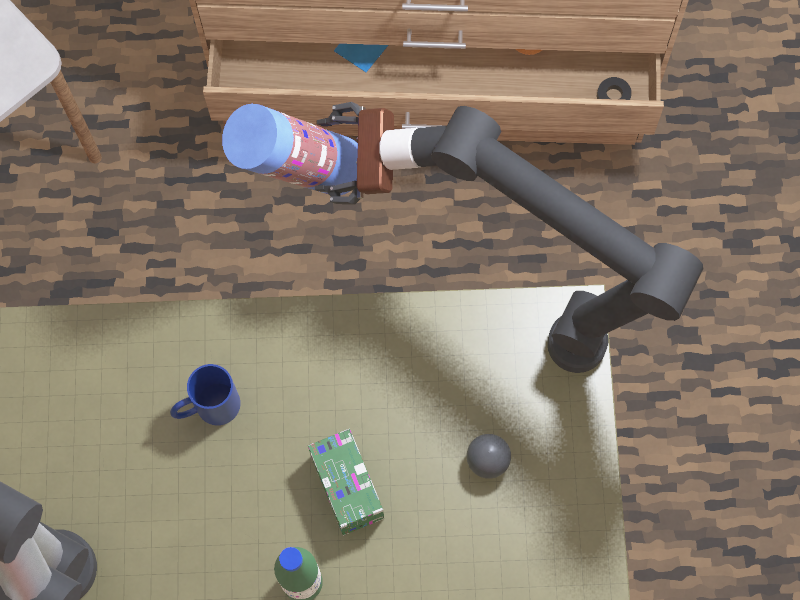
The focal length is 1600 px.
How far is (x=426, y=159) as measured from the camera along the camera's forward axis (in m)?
2.16

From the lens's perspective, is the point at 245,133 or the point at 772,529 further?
the point at 772,529

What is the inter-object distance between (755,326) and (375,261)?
2.657 ft

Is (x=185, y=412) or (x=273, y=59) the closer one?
(x=185, y=412)

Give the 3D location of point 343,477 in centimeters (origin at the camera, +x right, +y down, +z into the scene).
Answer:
(-8.2, 25.9, 233.3)

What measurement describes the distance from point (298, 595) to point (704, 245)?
1.48m

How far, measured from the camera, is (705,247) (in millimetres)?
3404

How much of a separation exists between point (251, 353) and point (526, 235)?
3.583 feet

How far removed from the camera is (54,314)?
2493 millimetres

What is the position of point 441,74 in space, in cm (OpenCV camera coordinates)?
(8.3, -45.1, 319.8)

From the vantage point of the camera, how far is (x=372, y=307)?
2.49 m

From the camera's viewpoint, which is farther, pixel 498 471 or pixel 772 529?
pixel 772 529

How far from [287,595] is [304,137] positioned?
67.3cm

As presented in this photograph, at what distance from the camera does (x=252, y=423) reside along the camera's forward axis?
7.993 feet

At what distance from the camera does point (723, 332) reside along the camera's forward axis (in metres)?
3.35

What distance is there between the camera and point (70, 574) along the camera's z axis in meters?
2.26

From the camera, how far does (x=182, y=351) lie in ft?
8.11
